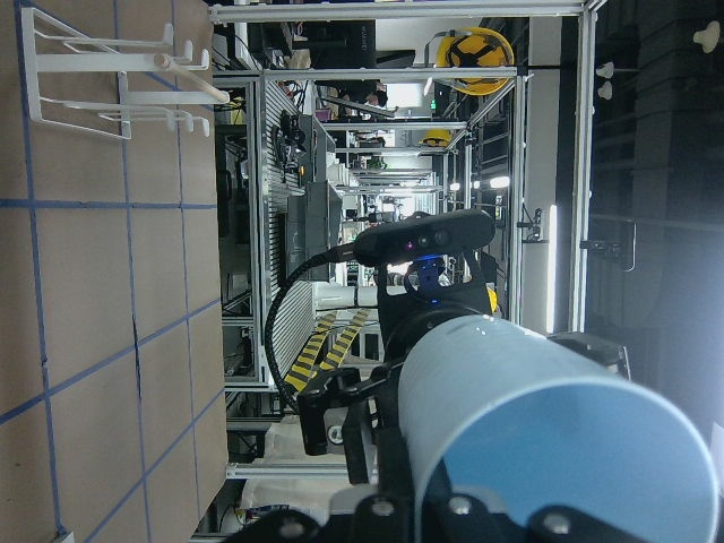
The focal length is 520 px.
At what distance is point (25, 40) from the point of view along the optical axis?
0.620 m

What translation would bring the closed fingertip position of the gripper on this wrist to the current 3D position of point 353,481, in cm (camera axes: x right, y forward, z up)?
(-1.7, 4.3, -2.3)

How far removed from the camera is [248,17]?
4.240 feet

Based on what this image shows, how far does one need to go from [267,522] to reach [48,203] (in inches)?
27.41

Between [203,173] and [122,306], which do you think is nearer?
[122,306]

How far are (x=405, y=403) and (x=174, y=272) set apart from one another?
0.997 metres

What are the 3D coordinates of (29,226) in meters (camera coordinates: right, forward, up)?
(-0.406, 0.635, 0.057)

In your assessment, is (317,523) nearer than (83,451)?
Yes

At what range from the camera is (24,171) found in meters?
0.625

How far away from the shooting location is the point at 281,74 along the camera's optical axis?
1851mm

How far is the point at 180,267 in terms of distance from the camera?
3.626 ft

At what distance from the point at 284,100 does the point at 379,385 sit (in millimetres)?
2103

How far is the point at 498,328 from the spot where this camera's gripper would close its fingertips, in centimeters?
5.3

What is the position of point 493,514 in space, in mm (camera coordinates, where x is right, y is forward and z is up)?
(29, 117, -54)

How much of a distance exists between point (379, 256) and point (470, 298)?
0.204ft

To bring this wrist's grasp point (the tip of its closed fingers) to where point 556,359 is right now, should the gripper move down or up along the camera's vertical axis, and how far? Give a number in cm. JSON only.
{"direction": "up", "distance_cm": 3.5}

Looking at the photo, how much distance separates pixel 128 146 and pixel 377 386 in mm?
797

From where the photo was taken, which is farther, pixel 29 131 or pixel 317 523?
pixel 29 131

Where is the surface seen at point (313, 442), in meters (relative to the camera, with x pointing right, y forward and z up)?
(-0.022, 0.230, -0.074)

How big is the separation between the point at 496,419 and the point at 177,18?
1.146 meters

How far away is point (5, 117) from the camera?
0.591 m

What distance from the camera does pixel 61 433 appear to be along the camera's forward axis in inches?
27.53

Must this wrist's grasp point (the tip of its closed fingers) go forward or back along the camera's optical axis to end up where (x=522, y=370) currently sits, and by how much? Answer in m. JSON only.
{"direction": "back", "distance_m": 0.031}

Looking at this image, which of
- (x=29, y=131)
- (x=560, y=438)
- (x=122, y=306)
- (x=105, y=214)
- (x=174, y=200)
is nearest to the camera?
(x=560, y=438)

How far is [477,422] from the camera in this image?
191 millimetres

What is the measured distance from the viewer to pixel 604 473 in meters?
0.166

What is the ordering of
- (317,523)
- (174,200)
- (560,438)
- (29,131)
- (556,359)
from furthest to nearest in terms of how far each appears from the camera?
(174,200) → (29,131) → (560,438) → (556,359) → (317,523)
